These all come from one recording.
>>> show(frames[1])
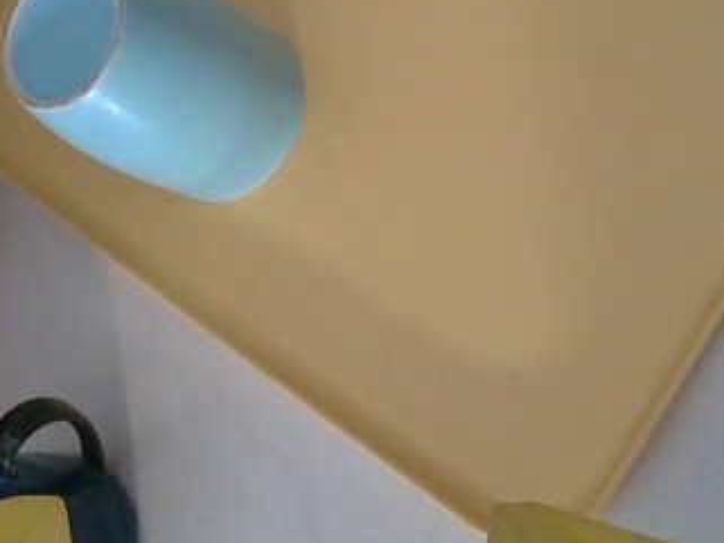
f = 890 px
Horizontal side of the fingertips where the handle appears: left
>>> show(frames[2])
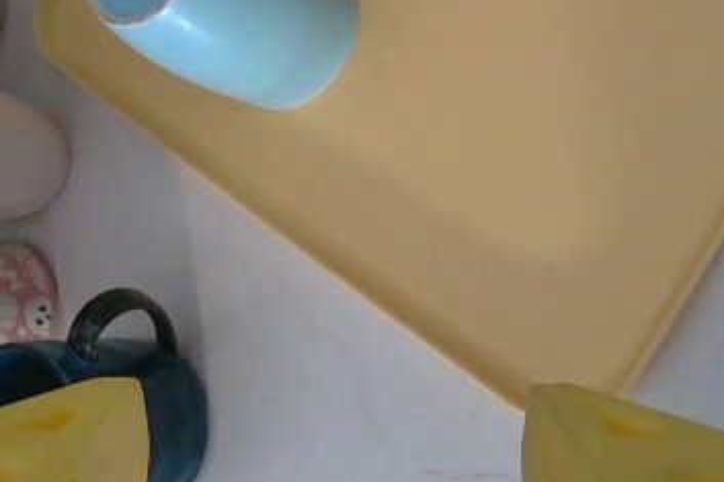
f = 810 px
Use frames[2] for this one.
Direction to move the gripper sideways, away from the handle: right.
